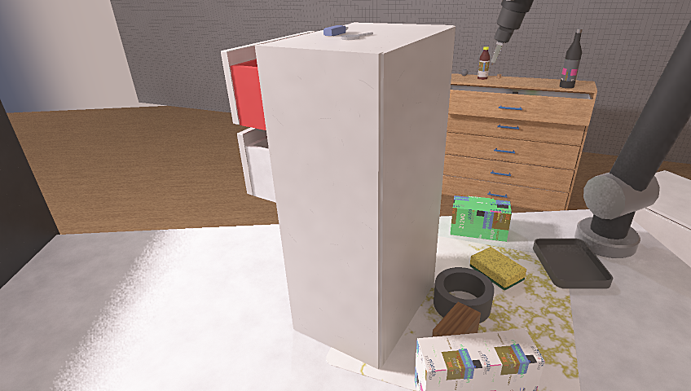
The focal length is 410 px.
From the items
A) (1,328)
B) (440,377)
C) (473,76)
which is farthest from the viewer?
(473,76)

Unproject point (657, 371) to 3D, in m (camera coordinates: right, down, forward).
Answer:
(0.496, 0.279, 0.656)

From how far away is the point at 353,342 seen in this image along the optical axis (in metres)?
0.681

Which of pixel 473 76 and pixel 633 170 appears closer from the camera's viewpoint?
pixel 633 170

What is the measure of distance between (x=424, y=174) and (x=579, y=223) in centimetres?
54.2

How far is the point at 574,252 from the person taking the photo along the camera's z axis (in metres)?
0.924

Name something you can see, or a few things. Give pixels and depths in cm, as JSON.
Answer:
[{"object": "tray", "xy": [572, 264], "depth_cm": 88.7}, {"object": "plug", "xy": [335, 30], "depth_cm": 56.7}, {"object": "box", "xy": [478, 362], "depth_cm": 56.6}]

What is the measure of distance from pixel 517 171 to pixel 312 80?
2351 mm

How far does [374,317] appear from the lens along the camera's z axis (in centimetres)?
62.5

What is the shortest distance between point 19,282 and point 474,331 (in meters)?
0.962

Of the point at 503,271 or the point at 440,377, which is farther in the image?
the point at 503,271

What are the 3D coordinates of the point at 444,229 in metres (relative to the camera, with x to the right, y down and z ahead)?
(0.247, 0.084, 1.032)

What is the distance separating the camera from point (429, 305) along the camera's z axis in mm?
799

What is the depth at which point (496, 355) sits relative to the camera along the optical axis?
0.576 m

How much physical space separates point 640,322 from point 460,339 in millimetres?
391

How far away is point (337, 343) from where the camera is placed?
27.75 inches

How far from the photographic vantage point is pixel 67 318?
80.7cm

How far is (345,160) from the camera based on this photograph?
1.719 ft
